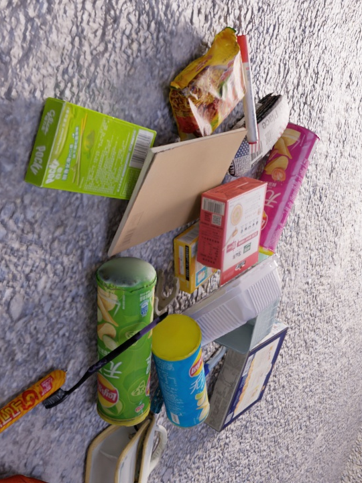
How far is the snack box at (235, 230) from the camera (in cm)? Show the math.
Opposite edges: (235, 179), (222, 284)
Physical size across the view ≈ 15.0 cm
Size in pixels = √((235 - 222)² + (284 - 179)²) = 106 px
Focal length ≈ 620 px
Depth = focal length · physical size / size in pixels = 620 · 15.0 / 106 = 87.7 cm
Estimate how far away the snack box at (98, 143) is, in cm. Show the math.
Opposite edges: (34, 138), (141, 169)
Physical size across the view ≈ 11.6 cm
Size in pixels = √((141 - 34)² + (169 - 138)²) = 111 px
Depth = focal length · physical size / size in pixels = 620 · 11.6 / 111 = 64.8 cm
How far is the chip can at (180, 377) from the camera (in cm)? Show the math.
Opposite edges: (174, 313), (185, 427)
Physical size across the view ≈ 16.5 cm
Size in pixels = √((185 - 174)² + (427 - 313)²) = 115 px
Depth = focal length · physical size / size in pixels = 620 · 16.5 / 115 = 89.0 cm
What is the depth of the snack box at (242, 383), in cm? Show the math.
Opposite edges: (286, 325), (206, 423)
Physical size across the view ≈ 24.4 cm
Size in pixels = √((286 - 206)² + (423 - 325)²) = 127 px
Depth = focal length · physical size / size in pixels = 620 · 24.4 / 127 = 119.1 cm
